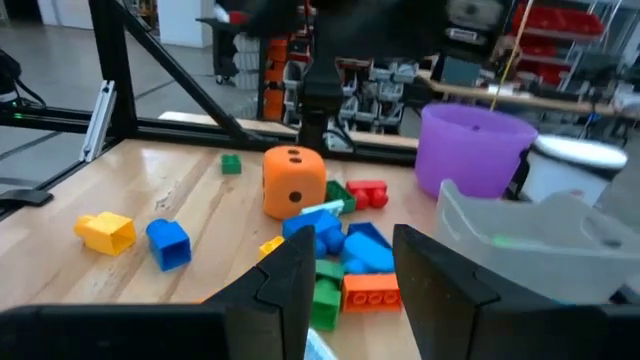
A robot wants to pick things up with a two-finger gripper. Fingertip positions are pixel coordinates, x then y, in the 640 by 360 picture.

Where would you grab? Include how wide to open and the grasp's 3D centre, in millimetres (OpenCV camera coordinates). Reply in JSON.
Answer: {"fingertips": [[215, 167], [246, 167]], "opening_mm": 50, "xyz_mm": [-155, -25, 555]}

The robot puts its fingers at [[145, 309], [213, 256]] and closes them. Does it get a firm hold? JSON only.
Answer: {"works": false, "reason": "misses"}

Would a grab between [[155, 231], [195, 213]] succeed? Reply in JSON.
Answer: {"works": false, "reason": "finger_hits_object"}

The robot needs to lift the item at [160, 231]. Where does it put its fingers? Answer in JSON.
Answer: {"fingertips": [[142, 257], [191, 239]]}

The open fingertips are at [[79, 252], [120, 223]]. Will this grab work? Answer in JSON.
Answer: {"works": true}

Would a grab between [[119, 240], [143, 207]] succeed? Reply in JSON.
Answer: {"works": false, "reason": "finger_hits_object"}

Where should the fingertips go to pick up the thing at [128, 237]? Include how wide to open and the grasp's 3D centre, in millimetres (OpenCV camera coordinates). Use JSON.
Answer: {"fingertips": [[82, 260], [141, 224]], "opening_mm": 73, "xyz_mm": [-232, 66, 359]}

